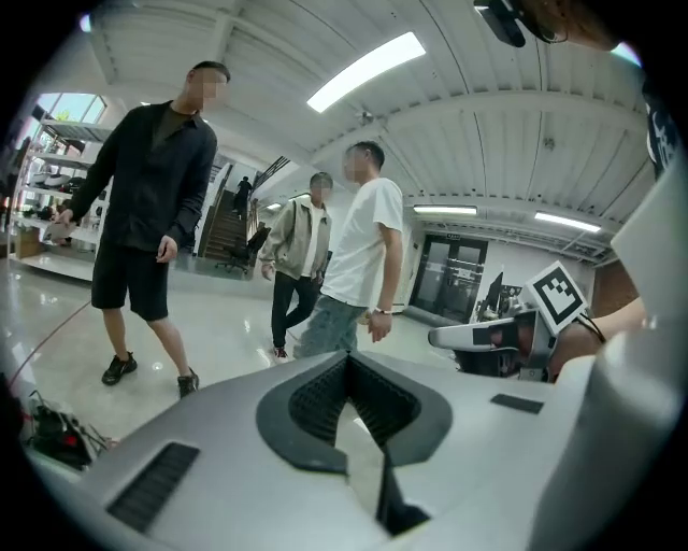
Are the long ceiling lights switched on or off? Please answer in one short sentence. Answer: The ceiling lights are switched on.
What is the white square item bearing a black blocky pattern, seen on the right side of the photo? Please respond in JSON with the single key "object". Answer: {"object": "fiducial marker"}
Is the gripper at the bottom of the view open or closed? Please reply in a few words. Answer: It appears partly open.
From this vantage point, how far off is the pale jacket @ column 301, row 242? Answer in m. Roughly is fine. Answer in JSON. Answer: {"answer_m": 1.2}
